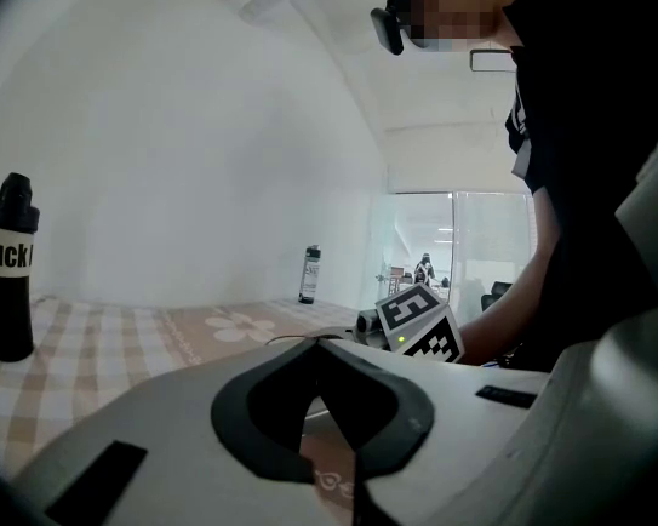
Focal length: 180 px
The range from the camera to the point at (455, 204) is 232.6 centimetres.
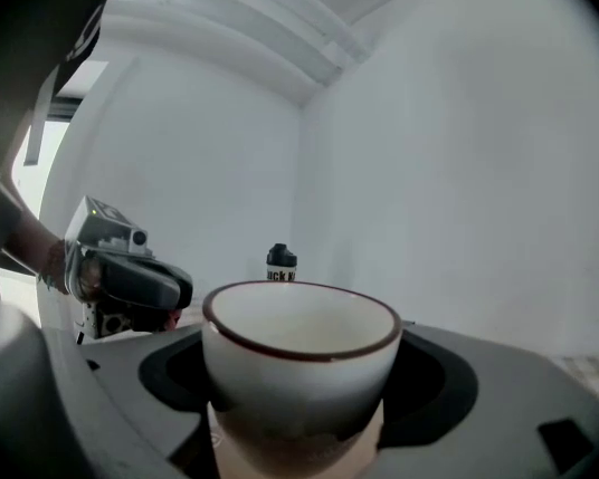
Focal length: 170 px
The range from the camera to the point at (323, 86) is 73.8 centimetres.
